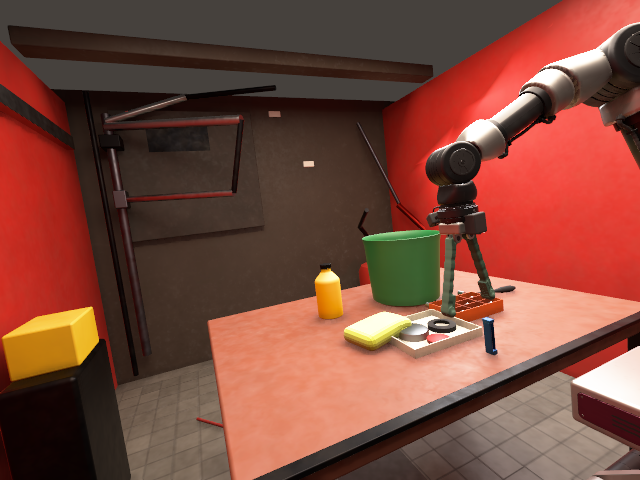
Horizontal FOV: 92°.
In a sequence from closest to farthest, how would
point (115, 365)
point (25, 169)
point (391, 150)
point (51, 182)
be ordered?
point (25, 169) < point (51, 182) < point (115, 365) < point (391, 150)

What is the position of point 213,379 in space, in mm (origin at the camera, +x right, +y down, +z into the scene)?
(-882, 1156, 2536)

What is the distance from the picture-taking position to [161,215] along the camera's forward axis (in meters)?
2.632

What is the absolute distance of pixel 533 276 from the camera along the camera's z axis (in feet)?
7.168

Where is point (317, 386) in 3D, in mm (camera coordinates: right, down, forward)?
(-6, 372, 777)

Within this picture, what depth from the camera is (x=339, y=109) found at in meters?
3.305

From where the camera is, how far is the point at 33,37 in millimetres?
1661

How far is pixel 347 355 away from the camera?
3.024ft

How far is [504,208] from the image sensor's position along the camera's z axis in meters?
2.314

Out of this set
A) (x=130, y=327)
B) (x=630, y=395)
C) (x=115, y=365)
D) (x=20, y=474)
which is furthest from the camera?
(x=115, y=365)

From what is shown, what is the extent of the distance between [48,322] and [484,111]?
2.937 meters

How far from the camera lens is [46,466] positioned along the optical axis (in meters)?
1.121

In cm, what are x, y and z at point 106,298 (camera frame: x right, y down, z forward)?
(-178.9, 49.0, 256.5)

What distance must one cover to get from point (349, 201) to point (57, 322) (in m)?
2.680

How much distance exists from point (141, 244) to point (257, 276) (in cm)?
105.5

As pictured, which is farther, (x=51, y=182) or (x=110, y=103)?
(x=110, y=103)

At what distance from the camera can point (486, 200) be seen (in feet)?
8.018

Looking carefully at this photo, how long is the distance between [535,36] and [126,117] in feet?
9.697

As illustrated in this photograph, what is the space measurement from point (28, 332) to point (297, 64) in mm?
2167

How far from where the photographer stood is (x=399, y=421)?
0.610 m

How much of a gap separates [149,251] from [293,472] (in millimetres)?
2608

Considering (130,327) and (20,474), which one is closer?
(20,474)

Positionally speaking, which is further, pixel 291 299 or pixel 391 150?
pixel 391 150
